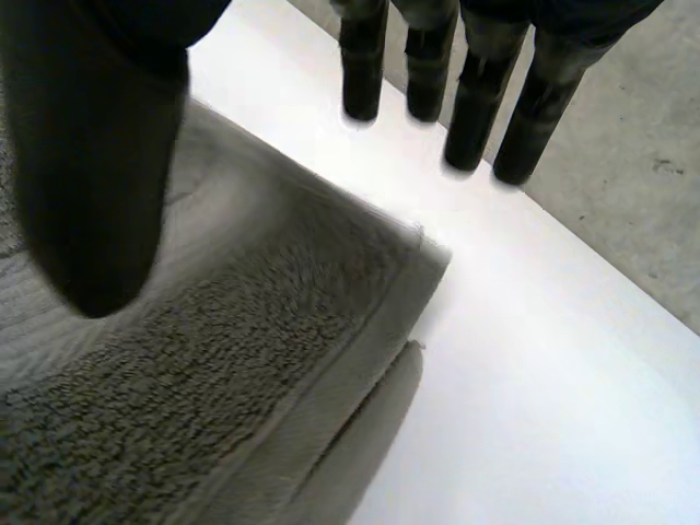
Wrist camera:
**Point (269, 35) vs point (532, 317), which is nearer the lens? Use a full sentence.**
Of point (269, 35) and point (532, 317), the camera is closer to point (532, 317).

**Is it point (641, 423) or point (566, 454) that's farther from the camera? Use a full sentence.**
Of point (641, 423) and point (566, 454), the one sitting further away is point (641, 423).

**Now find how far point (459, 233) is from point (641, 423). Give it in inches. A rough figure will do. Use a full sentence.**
The distance from point (641, 423) to point (459, 233) is 7 inches.

